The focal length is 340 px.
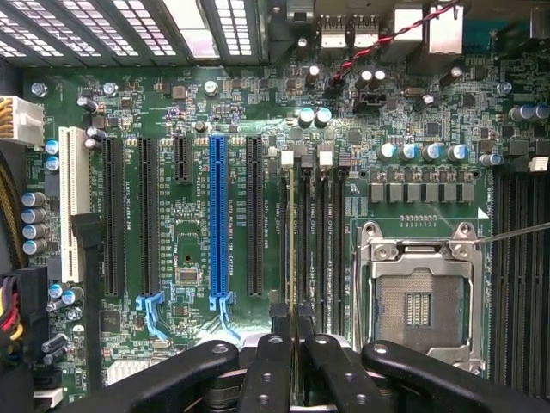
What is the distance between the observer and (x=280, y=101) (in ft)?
0.647

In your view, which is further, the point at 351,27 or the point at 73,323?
the point at 73,323

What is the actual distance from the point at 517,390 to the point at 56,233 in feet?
0.949

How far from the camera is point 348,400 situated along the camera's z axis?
0.243ft

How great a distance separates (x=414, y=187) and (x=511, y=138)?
0.067 meters

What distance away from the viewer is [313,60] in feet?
0.641

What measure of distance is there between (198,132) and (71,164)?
0.071 meters

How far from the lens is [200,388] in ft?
0.309

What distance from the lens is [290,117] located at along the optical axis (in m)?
0.196

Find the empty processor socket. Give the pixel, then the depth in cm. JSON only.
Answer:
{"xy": [418, 298], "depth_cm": 19.8}

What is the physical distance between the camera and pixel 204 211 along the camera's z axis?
199mm

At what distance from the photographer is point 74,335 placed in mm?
202

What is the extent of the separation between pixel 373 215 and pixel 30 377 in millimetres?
207

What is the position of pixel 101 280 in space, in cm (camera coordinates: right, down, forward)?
(-10.2, 4.2, 20.0)

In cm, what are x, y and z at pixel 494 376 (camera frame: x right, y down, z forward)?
(13.1, 9.8, 19.9)

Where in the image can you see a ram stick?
[291,249]

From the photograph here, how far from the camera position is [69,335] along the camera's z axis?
0.661ft
